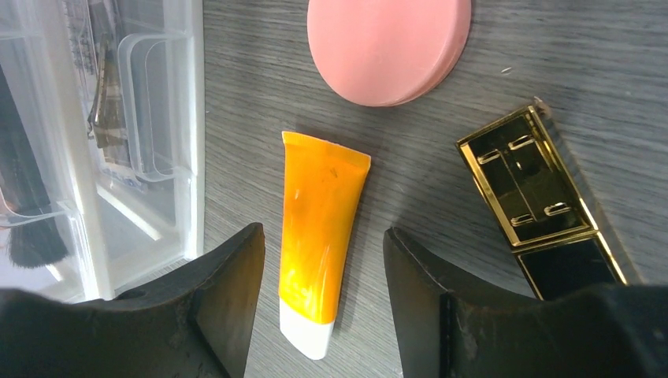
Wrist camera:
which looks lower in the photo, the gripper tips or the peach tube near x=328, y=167 the gripper tips
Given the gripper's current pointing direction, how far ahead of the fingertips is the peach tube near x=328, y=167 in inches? roughly 0.8 inches
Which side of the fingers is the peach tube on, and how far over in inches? right 0.1 inches
